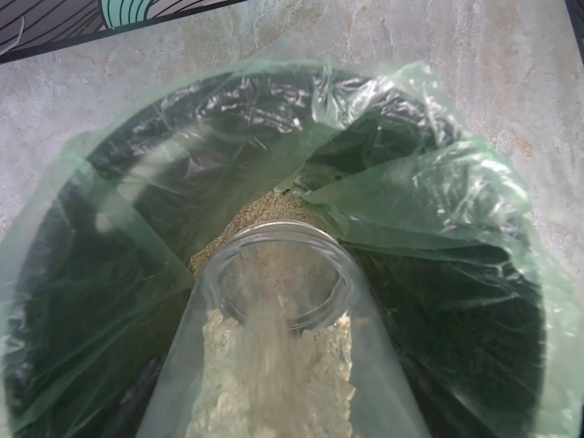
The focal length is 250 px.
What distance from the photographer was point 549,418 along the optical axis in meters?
0.099

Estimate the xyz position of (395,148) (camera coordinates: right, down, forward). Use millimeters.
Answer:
(45, -29, 111)

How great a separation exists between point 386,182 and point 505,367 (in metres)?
0.093

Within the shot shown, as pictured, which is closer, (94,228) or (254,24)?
(94,228)

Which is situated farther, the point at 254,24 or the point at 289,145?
the point at 254,24

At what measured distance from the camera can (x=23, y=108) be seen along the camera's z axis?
0.290 m

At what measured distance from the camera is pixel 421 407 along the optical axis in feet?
0.251

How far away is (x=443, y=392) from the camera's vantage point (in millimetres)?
75

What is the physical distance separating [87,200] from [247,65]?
0.070 metres

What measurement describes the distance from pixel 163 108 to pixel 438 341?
0.570 feet

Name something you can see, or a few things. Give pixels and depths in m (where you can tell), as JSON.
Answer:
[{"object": "green liner", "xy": [408, 198], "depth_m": 0.119}, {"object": "jar", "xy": [277, 273]}]

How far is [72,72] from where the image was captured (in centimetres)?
30.0

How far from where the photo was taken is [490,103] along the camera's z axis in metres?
0.394

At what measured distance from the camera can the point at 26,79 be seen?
0.292 m

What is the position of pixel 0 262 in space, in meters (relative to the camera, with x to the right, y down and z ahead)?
(-0.091, 0.012, 0.071)

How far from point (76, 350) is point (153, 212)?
5.7 cm

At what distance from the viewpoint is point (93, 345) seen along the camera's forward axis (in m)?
0.099

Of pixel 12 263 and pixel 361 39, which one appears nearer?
pixel 12 263
